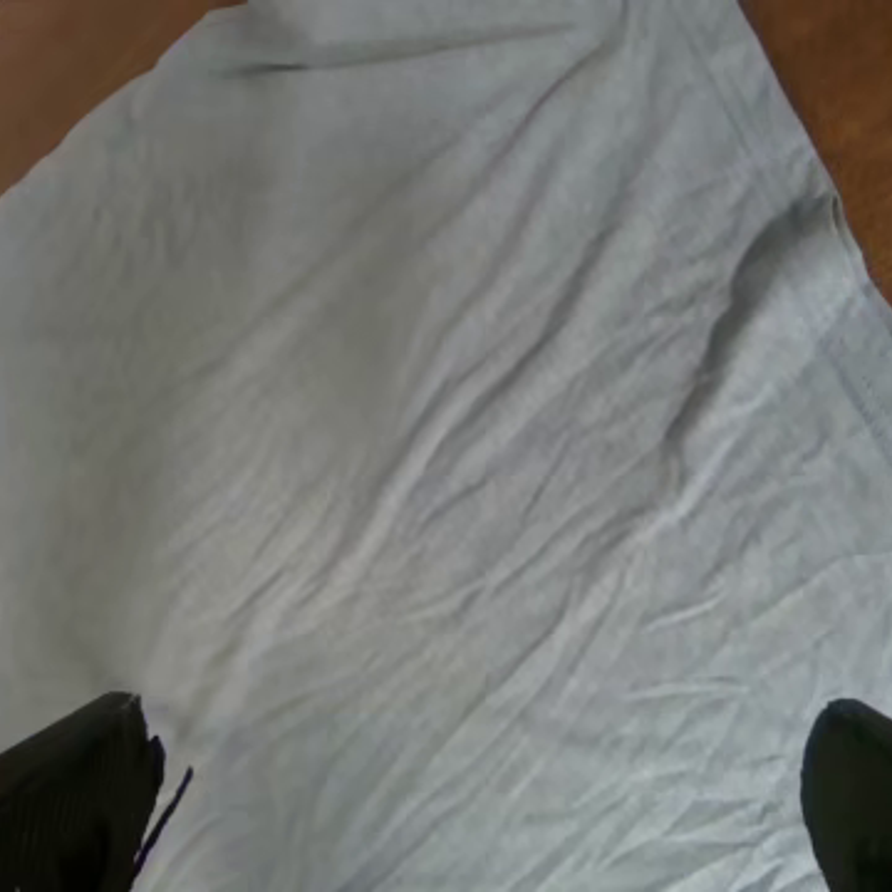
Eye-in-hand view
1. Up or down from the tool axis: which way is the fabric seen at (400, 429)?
down
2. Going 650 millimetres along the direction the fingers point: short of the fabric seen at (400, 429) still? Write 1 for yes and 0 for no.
0
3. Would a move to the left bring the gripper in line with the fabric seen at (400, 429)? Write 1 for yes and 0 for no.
1
